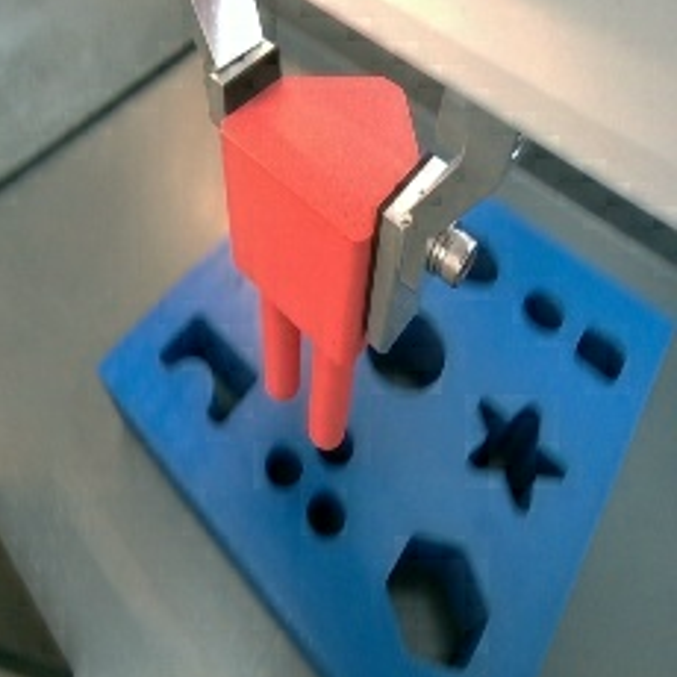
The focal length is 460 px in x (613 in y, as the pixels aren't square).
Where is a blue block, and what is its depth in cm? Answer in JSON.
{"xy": [563, 375], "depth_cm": 23.9}
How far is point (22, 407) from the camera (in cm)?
29.3
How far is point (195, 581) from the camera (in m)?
0.246
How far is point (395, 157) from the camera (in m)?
0.122
